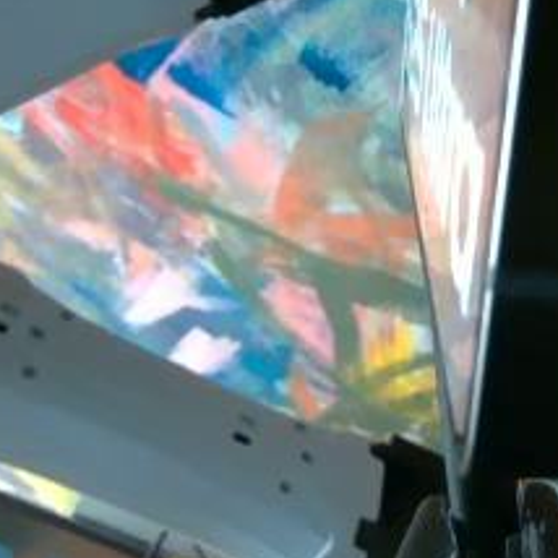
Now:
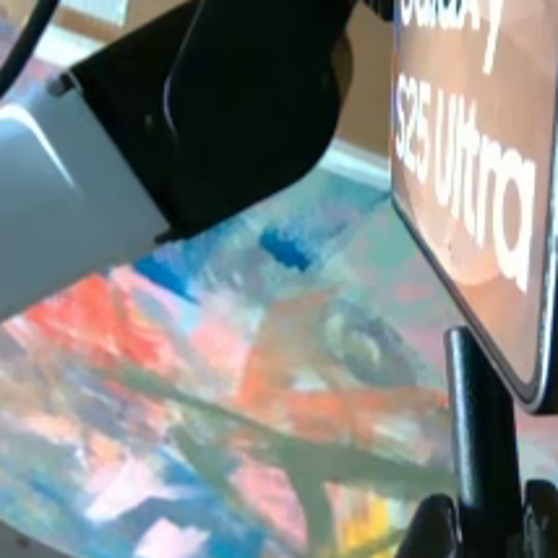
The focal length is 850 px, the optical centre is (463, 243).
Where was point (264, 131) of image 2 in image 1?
out of view
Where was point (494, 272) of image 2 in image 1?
moved
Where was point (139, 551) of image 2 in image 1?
[174, 355]
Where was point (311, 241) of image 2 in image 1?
[351, 61]
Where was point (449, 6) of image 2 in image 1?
moved
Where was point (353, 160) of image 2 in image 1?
out of view
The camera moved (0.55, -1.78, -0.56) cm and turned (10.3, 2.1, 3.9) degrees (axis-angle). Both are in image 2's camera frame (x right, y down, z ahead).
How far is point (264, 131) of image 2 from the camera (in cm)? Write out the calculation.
In image 1: out of view, so can't triangulate
Estimated depth ≈ 22.8 cm
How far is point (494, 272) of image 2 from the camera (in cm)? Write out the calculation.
In image 1: it moved, so can't triangulate
Estimated depth ≈ 8.2 cm
